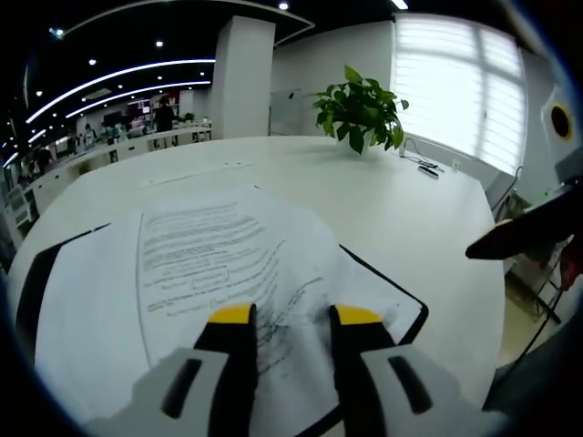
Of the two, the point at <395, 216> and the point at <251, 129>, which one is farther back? The point at <251, 129> is further.
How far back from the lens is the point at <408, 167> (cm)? It's roughly 69.8 centimetres from the lens.
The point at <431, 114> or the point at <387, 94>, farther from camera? Probably the point at <431, 114>.
